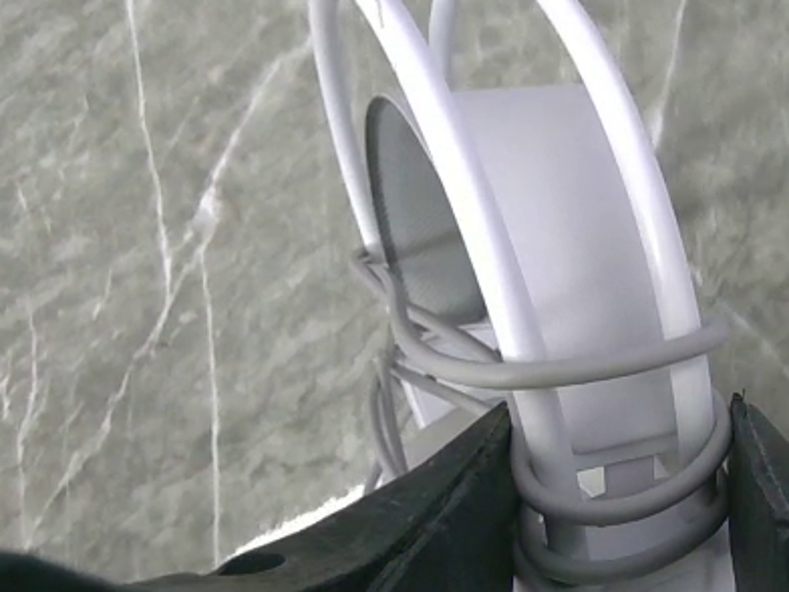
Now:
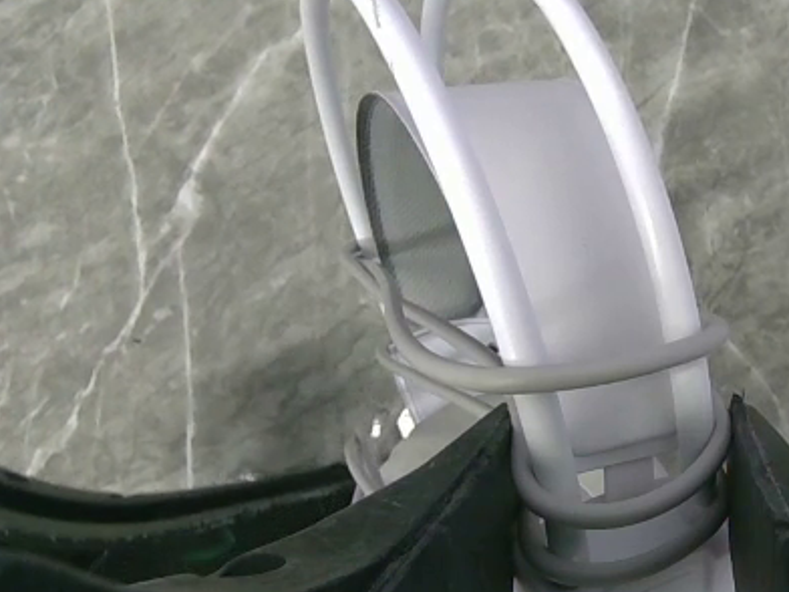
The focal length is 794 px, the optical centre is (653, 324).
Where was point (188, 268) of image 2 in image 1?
[210, 272]
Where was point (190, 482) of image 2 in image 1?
[216, 479]
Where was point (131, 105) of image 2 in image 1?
[155, 120]
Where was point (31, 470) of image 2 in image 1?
[68, 474]
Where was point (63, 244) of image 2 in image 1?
[95, 256]
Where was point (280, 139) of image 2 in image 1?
[294, 143]
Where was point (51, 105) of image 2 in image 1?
[82, 126]
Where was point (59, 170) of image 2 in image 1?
[91, 185]
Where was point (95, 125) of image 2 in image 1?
[123, 142]
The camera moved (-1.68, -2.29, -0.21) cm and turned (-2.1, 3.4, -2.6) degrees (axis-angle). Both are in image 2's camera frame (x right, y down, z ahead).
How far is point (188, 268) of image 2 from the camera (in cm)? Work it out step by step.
Same point in image 1: (210, 272)
Lens distortion: small
Corrected for the turn = (210, 272) rotated by (2.1, -3.4, 2.6) degrees = (148, 218)
Disparity in y = 218 - 268 = -50 px
Pixels from centre = 218 - 324 = -106 px
Depth = (focal length · move down - pixels from centre · move ahead) / disparity = (794 · (-2.29) - (-106) · (-0.21)) / (-50) = (-1818.26 - 22.26) / (-50) = -1840.52 / (-50) = 36.8 cm
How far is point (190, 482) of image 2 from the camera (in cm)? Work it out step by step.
Same point in image 1: (216, 479)
Lens distortion: small
Corrected for the turn = (216, 479) rotated by (2.1, -3.4, 2.6) degrees = (149, 432)
Disparity in y = 432 - 482 = -50 px
Pixels from centre = 432 - 324 = 108 px
Depth = (focal length · move down - pixels from centre · move ahead) / disparity = (794 · (-2.29) - 108 · (-0.21)) / (-50) = (-1818.26 - (-22.68)) / (-50) = -1795.58 / (-50) = 35.9 cm
